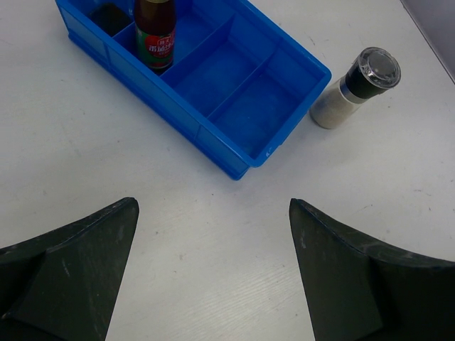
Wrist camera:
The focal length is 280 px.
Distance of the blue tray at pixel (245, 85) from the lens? About 42.5 cm
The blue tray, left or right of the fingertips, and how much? Right 3.9 cm
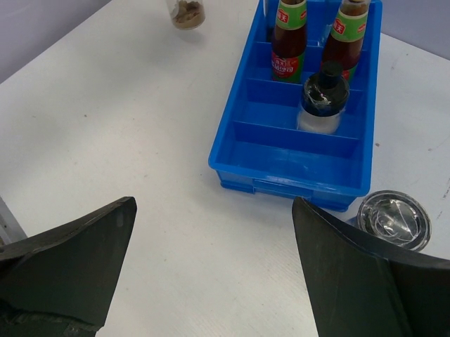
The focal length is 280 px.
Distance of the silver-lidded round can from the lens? About 25.6 cm
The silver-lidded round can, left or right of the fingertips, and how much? Right 16.2 cm
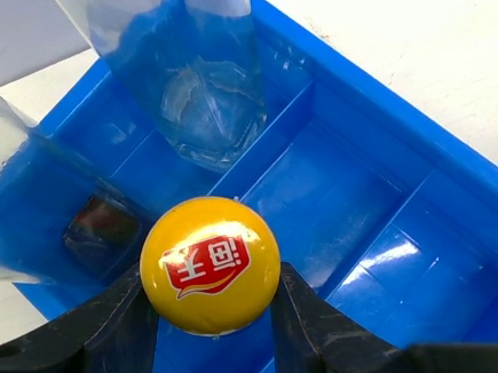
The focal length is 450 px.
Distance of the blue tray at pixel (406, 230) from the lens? About 28.6 cm
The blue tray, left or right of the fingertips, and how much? Right 11.6 cm
